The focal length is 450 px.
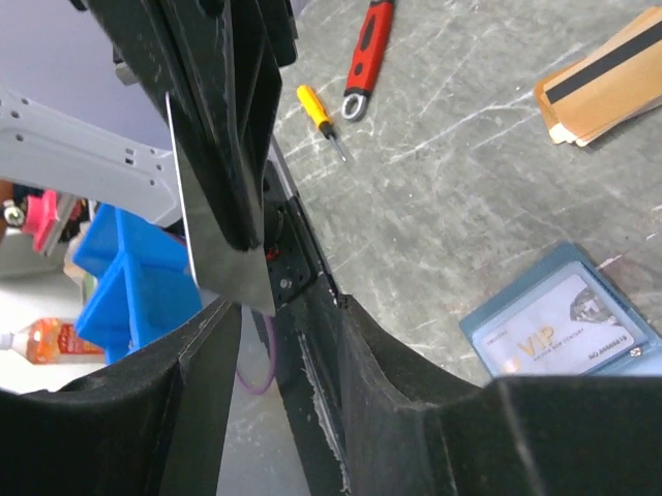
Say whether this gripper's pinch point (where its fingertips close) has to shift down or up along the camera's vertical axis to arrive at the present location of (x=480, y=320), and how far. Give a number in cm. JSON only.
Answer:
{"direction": "down", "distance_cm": 3.9}

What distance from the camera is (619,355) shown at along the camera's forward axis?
288 mm

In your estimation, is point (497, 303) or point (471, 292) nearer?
point (497, 303)

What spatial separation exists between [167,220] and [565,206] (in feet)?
1.14

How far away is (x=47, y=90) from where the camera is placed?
612 millimetres

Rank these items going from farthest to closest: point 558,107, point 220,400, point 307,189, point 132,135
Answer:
point 132,135 > point 307,189 > point 558,107 > point 220,400

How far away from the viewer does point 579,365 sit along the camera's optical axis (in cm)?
30.0

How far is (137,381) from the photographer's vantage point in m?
0.07

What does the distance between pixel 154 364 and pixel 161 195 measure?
0.35 m

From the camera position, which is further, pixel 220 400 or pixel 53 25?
pixel 53 25

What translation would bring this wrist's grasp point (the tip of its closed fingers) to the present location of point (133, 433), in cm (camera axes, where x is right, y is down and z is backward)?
(-1.0, 0.5, 9.4)

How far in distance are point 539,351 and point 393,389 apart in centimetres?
28.5

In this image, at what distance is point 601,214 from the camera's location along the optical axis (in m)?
0.32

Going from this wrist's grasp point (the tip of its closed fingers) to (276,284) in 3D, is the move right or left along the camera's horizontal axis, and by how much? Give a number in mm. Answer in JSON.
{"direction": "left", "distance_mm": 50}

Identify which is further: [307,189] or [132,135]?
[132,135]

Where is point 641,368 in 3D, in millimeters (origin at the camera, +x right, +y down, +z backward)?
(186, 72, -279)

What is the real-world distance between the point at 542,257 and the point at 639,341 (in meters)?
0.08

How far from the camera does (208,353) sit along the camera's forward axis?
9.5 cm

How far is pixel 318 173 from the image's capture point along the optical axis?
1.747 ft

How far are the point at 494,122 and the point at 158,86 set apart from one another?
31.8 cm

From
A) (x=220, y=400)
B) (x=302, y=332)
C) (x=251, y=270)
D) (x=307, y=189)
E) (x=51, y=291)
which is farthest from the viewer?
(x=51, y=291)

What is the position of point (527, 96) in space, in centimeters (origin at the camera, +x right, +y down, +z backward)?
(15.8, -12.3, -37.0)

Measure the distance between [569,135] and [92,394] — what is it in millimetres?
356

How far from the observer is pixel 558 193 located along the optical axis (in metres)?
0.34

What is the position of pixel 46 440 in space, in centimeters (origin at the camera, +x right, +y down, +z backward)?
(-2.8, 1.9, -4.2)

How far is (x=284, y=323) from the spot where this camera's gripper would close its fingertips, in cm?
37.3

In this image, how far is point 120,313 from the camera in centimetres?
67.6
